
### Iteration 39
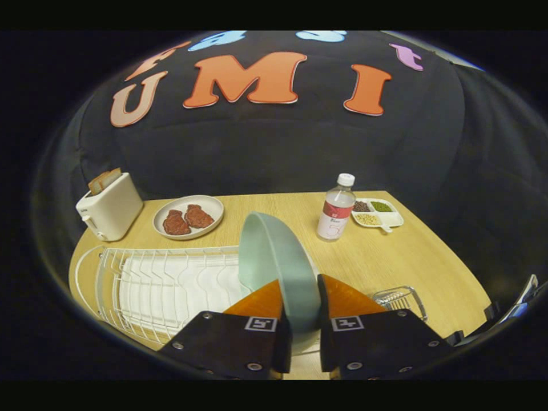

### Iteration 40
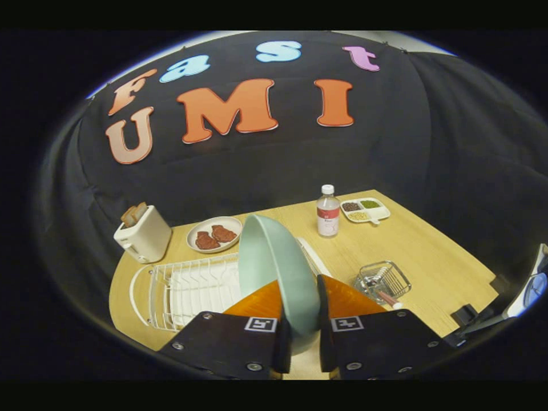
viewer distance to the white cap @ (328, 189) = 44.9 cm
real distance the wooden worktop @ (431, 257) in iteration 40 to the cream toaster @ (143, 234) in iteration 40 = 83.6 cm

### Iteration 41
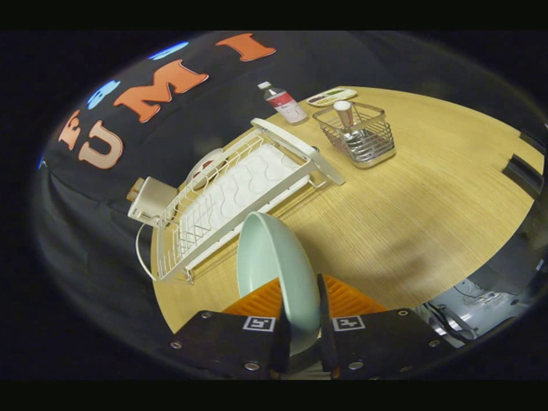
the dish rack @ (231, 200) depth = 41.9 cm
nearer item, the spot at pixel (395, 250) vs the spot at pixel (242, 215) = The spot at pixel (395, 250)
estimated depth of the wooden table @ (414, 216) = 16.9 cm
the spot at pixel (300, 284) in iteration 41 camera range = 9.6 cm
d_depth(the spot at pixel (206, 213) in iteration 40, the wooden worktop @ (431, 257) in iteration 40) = 41.7 cm
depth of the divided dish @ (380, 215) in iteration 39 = 48.7 cm
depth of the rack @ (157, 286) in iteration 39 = 29.0 cm
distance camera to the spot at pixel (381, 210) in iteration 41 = 20.0 cm
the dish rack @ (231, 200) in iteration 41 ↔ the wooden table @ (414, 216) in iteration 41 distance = 35.9 cm
